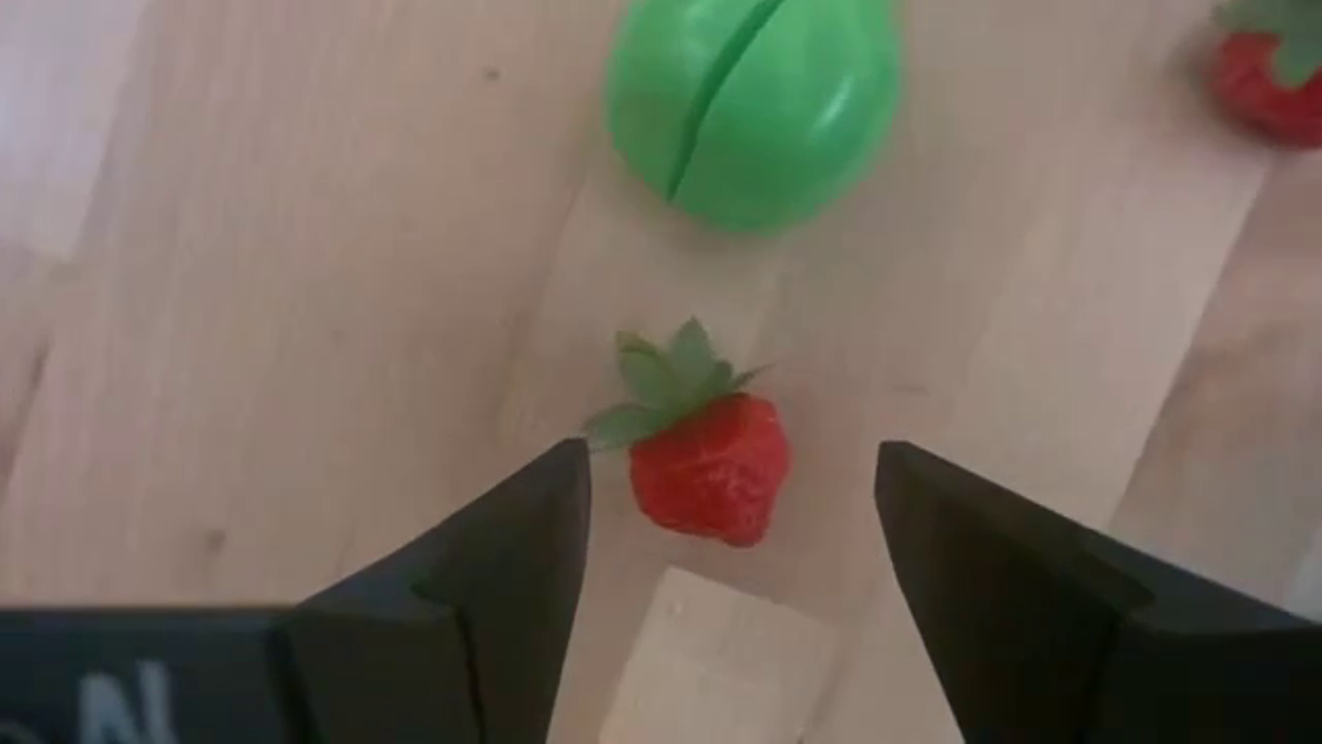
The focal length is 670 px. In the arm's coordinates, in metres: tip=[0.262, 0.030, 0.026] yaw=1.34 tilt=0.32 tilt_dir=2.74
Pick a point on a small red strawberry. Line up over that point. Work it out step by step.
Small red strawberry: at (699, 432)
Where the gripper would land: (708, 460)
Offset right in the image: about -0.001 m
Offset up in the image: about 0.005 m
Image right, in the arm's axes = (cos(yaw), sin(yaw)) = (cos(1.34), sin(1.34)) = (0.229, 0.973)
Image up, in the arm's axes = (-sin(yaw), cos(yaw)) = (-0.973, 0.229)
Move = offset right * image right + offset up * image up = -0.001 * (0.229, 0.973) + 0.005 * (-0.973, 0.229) = (-0.005, 0.000) m
Target = tip + move = (0.262, 0.030) + (-0.005, 0.000) = (0.257, 0.030) m
Length of the move = sqrt((-0.005)^2 + 0.000^2) = 0.005 m
Lined up before the move (within 0.02 m)? 0.005 < 0.02, so yes
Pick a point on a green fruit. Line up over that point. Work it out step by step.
Green fruit: at (754, 81)
Where the gripper would land: (708, 460)
Offset right in the image: about 0.002 m
Offset up in the image: about 0.061 m
Image right, in the arm's axes = (cos(yaw), sin(yaw)) = (cos(1.34), sin(1.34)) = (0.229, 0.973)
Image up, in the arm's axes = (-sin(yaw), cos(yaw)) = (-0.973, 0.229)
Move = offset right * image right + offset up * image up = 0.002 * (0.229, 0.973) + 0.061 * (-0.973, 0.229) = (-0.059, 0.016) m
Target = tip + move = (0.262, 0.030) + (-0.059, 0.016) = (0.203, 0.046) m
Length of the move = sqrt((-0.059)^2 + 0.016^2) = 0.061 m
Lined up before the move (within 0.02 m)? 0.061 >= 0.02, so no
